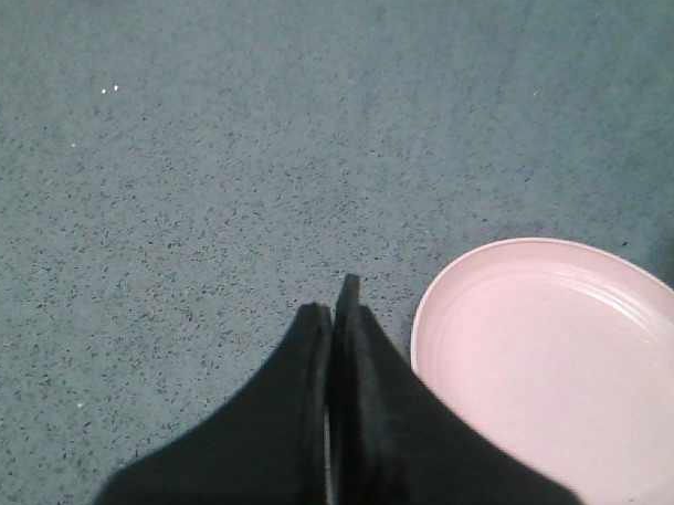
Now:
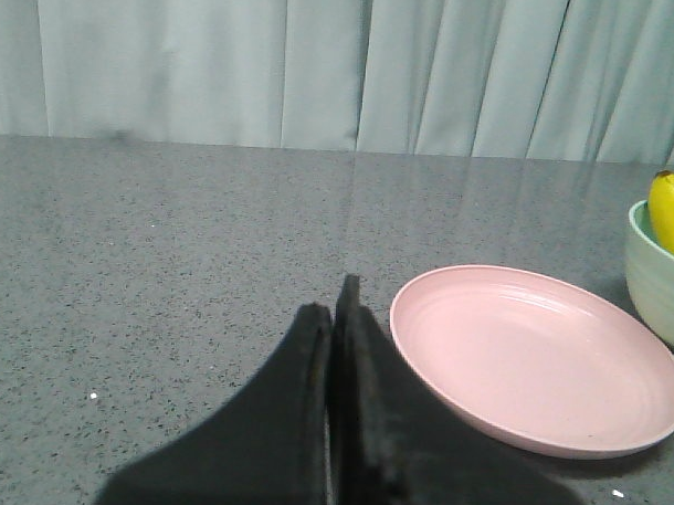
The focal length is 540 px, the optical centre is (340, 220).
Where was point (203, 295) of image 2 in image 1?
[195, 282]
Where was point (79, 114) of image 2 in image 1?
out of view
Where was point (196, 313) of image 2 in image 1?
[186, 313]
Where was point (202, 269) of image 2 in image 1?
[193, 235]
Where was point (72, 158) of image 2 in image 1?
[34, 36]
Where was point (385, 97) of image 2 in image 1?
out of view
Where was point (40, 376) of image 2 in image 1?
[15, 424]
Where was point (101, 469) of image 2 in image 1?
out of view
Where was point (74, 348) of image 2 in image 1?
[49, 378]
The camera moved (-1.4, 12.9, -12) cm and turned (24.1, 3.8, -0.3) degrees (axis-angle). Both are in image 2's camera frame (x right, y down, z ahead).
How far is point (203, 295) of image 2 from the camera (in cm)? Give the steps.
Match in image 1: (195, 282)
Lens distortion: small
With the camera's turn undone = (195, 282) rotated by (-24.1, -3.8, 0.3) degrees = (128, 544)
Shift in y = 544 - 295 = 249 px
Pixels from centre = 544 - 220 = 324 px
Depth = (focal length × move down - pixels from centre × move ahead) / shift = (540 × 12.9 - 324 × (-12)) / 249 = (6966 - (-3888)) / 249 = 10854 / 249 = 43.6 cm
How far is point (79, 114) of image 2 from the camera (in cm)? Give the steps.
Match in image 1: out of view, so can't triangulate
Depth by eye ≈ 73.7 cm
